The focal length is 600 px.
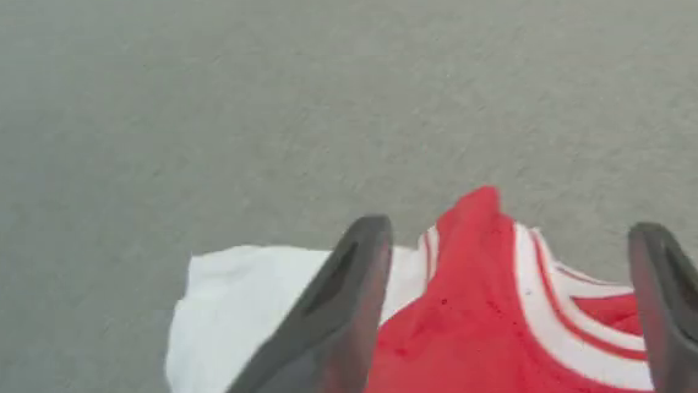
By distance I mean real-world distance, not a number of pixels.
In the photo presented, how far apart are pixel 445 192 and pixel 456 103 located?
0.067 metres

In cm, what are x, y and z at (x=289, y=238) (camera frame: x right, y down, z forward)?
(-2.7, 2.1, 31.6)

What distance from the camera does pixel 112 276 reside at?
0.340 meters

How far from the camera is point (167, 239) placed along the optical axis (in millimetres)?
341

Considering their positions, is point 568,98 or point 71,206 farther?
point 71,206

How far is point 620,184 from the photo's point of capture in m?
0.276

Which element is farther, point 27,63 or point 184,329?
point 27,63

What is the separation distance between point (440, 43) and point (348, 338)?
0.327m

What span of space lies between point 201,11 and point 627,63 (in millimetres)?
318

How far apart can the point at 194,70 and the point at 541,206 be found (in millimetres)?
260

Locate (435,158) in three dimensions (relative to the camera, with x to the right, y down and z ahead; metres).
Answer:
(0.047, -0.020, 0.320)

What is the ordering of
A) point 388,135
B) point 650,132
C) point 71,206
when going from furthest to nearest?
1. point 71,206
2. point 388,135
3. point 650,132

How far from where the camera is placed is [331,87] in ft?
1.252

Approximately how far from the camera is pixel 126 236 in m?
0.353

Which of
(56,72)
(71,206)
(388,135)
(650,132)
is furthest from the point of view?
(56,72)

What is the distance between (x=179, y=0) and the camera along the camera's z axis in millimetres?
506

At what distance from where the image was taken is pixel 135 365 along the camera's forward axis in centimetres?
30.4

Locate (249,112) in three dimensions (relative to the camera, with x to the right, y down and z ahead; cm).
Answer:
(-5.7, -5.1, 38.6)

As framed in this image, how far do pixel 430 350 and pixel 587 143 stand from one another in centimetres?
15.0

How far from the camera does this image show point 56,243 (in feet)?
1.205

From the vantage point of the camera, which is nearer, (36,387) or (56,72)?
(36,387)

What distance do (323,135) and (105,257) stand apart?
0.423ft

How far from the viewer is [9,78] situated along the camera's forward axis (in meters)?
0.497
